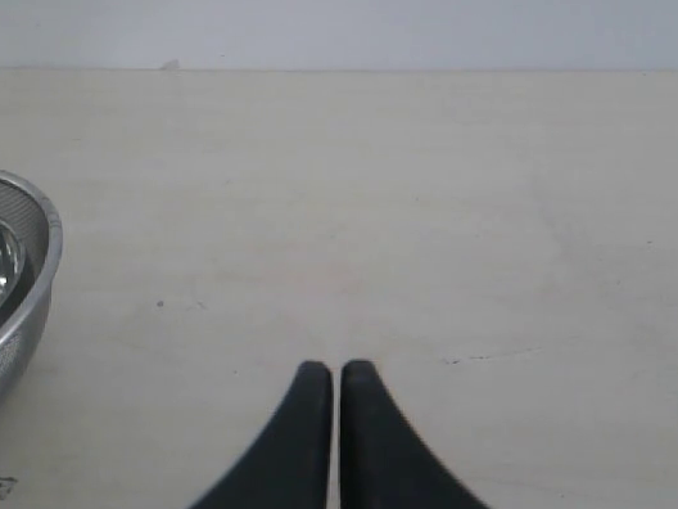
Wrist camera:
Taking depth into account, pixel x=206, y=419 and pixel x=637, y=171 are 14.8 inches apart.
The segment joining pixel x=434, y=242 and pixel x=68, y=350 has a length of 9.2 inches.
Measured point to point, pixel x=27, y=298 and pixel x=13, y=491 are 3.5 inches apart.
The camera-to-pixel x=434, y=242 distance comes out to 16.9 inches.
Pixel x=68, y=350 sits 14.1 inches from the camera.
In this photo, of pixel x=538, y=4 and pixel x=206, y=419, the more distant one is pixel x=538, y=4.
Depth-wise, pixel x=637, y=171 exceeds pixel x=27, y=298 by 8.7 inches.
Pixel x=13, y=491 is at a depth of 11.5 inches.
